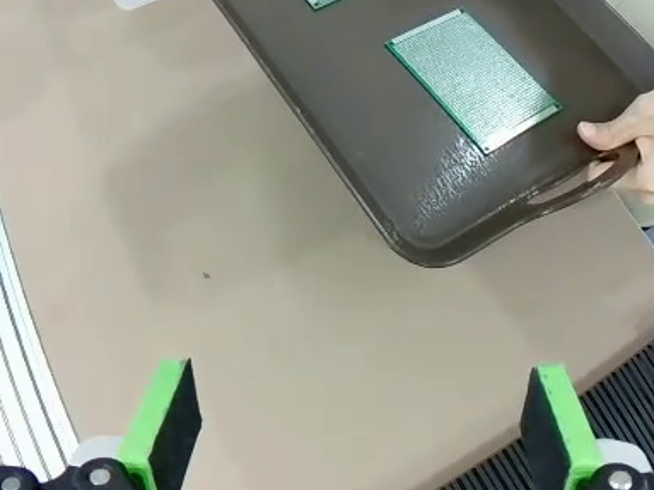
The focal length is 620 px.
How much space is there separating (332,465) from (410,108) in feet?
1.040

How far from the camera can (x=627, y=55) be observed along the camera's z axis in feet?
1.495

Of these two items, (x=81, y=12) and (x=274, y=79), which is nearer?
(x=274, y=79)

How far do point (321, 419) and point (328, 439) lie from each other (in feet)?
0.065

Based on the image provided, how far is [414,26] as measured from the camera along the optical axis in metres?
0.480

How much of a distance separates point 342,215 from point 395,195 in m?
0.192

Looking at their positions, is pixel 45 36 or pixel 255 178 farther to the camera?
pixel 45 36

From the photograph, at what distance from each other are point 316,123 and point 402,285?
0.679 feet

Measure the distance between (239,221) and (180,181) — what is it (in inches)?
3.21

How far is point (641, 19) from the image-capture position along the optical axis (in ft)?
1.603

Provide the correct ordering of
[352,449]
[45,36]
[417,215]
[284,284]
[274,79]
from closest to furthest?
[417,215], [274,79], [352,449], [284,284], [45,36]

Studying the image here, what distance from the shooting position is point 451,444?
0.529 m

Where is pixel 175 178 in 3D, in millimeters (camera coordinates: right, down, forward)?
(-161, -69, 632)

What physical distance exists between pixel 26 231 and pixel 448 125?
1.523 ft

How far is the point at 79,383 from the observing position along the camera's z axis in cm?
56.5

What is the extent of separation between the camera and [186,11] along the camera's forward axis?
2.326 feet

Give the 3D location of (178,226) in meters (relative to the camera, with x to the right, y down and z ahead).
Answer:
(-0.152, -0.018, 0.614)

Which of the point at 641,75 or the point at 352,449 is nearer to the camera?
the point at 641,75

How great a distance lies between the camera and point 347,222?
23.86 inches

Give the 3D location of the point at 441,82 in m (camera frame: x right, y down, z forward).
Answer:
(0.088, -0.125, 0.457)

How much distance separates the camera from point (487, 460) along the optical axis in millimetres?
501

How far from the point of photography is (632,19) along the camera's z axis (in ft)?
1.624

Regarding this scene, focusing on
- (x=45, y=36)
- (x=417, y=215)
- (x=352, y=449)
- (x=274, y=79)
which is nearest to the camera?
(x=417, y=215)
